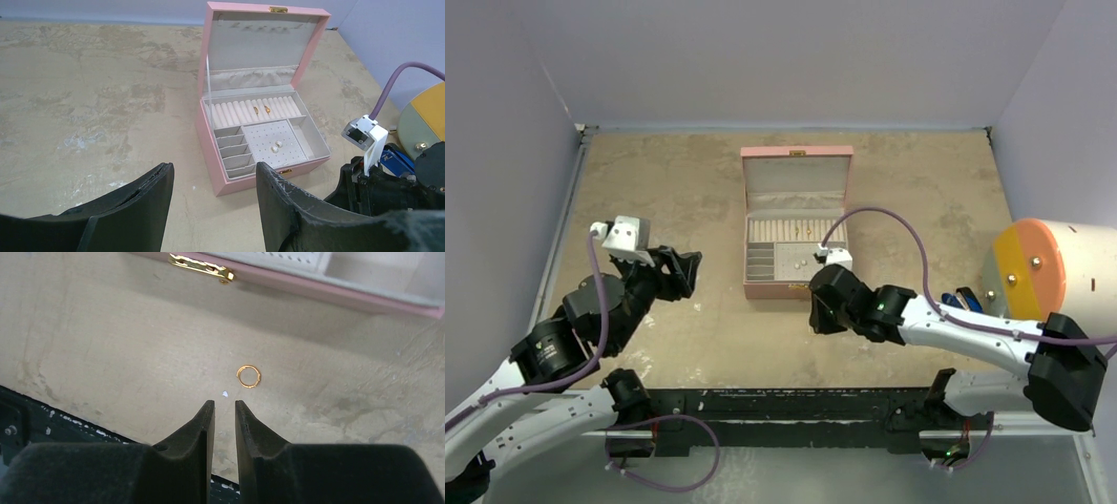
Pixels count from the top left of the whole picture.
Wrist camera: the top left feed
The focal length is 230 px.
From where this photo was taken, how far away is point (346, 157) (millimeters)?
561 millimeters, roughly.
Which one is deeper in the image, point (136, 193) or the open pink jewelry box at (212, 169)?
That would be the open pink jewelry box at (212, 169).
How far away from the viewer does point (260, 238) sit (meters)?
Close to 0.41 meters.
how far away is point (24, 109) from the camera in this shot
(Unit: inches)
It's roughly 17 inches from the lens.
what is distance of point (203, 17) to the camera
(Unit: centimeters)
71 centimeters, roughly.
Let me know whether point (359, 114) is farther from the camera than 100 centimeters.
no
